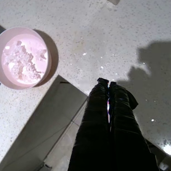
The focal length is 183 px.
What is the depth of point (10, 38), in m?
0.36
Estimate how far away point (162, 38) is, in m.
0.33
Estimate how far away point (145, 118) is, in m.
0.35
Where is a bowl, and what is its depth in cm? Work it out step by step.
Location: (20, 58)
Edge pixels: (5, 30), (33, 86)
Size in pixels = sqrt((33 - 5)**2 + (86 - 30)**2) = 63 px
Physical size ~ 11.8 cm
Distance = focal length * physical size / size in pixels = 183 * 11.8 / 63 = 34.3 cm
